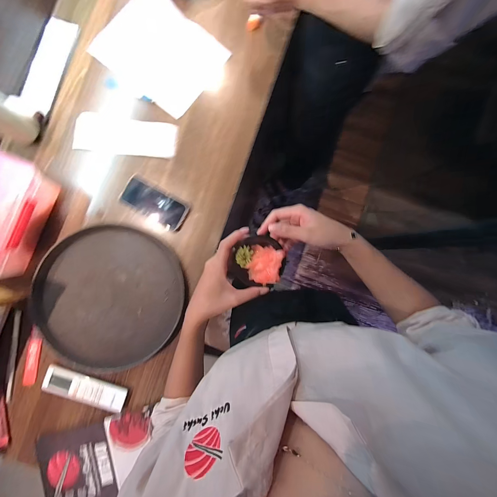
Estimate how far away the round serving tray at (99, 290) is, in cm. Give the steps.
Opposite edges: (29, 298), (188, 298)
Physical span across the line of sight ≈ 39.1 cm
Span in the image = 188 − 29 = 159 px
Focal length ≈ 220 px
Distance = focal length × physical span / span in the image = 220 × 39.1 / 159 = 54.1 cm
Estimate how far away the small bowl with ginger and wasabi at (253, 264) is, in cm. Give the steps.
Opposite edges: (229, 261), (284, 261)
Physical span across the line of sight ≈ 8.8 cm
Span in the image = 284 − 229 = 55 px
Distance = focal length × physical span / span in the image = 220 × 8.8 / 55 = 35.2 cm
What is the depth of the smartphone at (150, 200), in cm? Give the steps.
Opposite edges: (125, 187), (185, 221)
Physical span across the line of sight ≈ 17.3 cm
Span in the image = √((185 − 125)² + (221 − 187)²) = 69 px
Distance = focal length × physical span / span in the image = 220 × 17.3 / 69 = 55.2 cm
